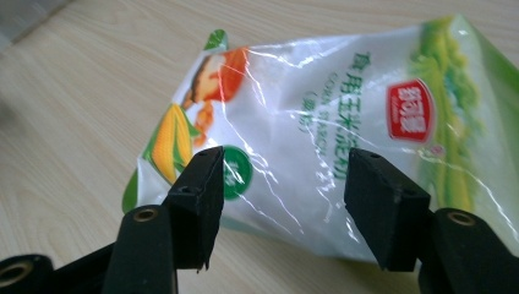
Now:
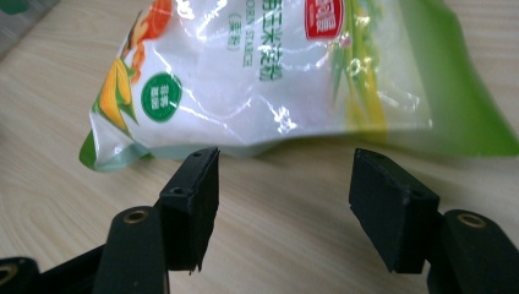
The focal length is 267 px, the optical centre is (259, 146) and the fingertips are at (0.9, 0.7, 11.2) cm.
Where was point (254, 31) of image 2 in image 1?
[328, 112]
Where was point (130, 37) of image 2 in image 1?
[194, 86]
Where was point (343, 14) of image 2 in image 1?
[434, 118]
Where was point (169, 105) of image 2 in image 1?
[237, 185]
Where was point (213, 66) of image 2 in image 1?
[285, 148]
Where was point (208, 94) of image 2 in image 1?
[280, 183]
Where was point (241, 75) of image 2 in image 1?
[314, 164]
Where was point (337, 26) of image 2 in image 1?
[426, 130]
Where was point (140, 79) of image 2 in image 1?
[205, 143]
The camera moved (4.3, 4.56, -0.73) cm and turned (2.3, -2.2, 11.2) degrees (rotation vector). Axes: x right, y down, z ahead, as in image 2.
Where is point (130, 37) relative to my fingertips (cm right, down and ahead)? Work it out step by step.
In image 1: (194, 86)
Lens distortion: small
Without the rotation = (194, 86) rotated by (-2.3, 2.2, -11.2) degrees = (196, 110)
Disparity in y = 110 − 37 = 73 px
Pixels from centre = 110 − 146 = -36 px
Depth = (focal length × move down − pixels from centre × move ahead) ÷ disparity = (267 × 4.56 − (-36) × (-0.73)) ÷ 73 = (1217.52 − 26.28) ÷ 73 = 1191.24 ÷ 73 = 16.3 cm
Right of the camera = (x − centre x) × depth ÷ focal length = (130 − 259) × 16.3 ÷ 267 = -7.9 cm
Down from the camera = (y − centre y) × depth ÷ focal length = (37 − 146) × 16.3 ÷ 267 = -6.7 cm
Offset = (right, down, depth) − fingertips = (-7.9, -6.7, 16.3) − (0.9, 0.7, 11.2) = (-8.8, -7.4, 5.1) cm
Would the fingertips close on that exact spot? no
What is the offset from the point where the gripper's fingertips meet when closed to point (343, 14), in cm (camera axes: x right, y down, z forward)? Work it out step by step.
In image 1: (434, 118)
Lens distortion: small
Without the rotation = (434, 118) rotated by (-2.3, 2.2, -11.2) degrees = (440, 93)
Disparity in x = 440 − 343 = 97 px
Pixels from centre = 440 − 259 = 181 px
Depth = (focal length × move right − pixels from centre × move ahead) ÷ disparity = (267 × 4.3 − 181 × (-0.73)) ÷ 97 = (1148.1 − (-132.13)) ÷ 97 = 1280.23 ÷ 97 = 13.2 cm
Right of the camera = (x − centre x) × depth ÷ focal length = (343 − 259) × 13.2 ÷ 267 = 4.2 cm
Down from the camera = (y − centre y) × depth ÷ focal length = (14 − 146) × 13.2 ÷ 267 = -6.5 cm
Offset = (right, down, depth) − fingertips = (4.2, -6.5, 13.2) − (0.9, 0.7, 11.2) = (3.3, -7.2, 2.0) cm
Would the fingertips close on that exact spot? no
